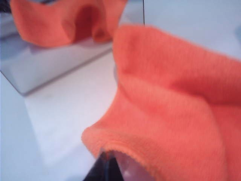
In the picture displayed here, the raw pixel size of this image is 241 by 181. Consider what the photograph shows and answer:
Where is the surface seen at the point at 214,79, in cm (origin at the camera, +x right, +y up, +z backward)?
(8.2, 1.0, -15.5)

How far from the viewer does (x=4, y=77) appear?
232 millimetres

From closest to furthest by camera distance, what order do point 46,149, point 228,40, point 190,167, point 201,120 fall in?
point 190,167, point 201,120, point 46,149, point 228,40

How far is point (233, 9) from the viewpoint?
0.290 meters

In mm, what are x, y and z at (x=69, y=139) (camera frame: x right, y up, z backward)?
(-56, -50, -176)

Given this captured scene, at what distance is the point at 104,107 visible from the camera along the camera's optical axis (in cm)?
19.5

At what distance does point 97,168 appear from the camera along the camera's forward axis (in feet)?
0.270

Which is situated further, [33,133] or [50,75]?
[50,75]

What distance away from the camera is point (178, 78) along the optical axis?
16.4cm

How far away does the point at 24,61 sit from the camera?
0.248 m

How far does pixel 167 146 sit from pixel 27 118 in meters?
0.154

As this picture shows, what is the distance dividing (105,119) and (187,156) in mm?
78

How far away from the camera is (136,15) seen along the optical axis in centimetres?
29.7

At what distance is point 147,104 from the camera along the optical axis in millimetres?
160

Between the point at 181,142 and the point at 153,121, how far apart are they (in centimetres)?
2.9

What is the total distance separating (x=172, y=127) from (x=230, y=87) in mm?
65

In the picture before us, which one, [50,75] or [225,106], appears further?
[50,75]
